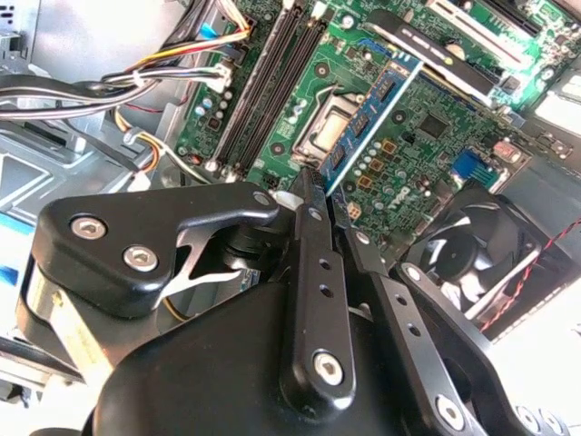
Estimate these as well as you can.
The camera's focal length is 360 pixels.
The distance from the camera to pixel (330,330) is 7.5 cm.
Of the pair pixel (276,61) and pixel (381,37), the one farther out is pixel (276,61).
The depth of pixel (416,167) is 32.3 cm.
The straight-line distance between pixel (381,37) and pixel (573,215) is 15.9 cm.
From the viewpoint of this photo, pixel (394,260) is 35.2 cm away.
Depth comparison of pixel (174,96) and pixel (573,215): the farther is pixel (174,96).
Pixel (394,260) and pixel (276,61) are 21.2 cm apart.
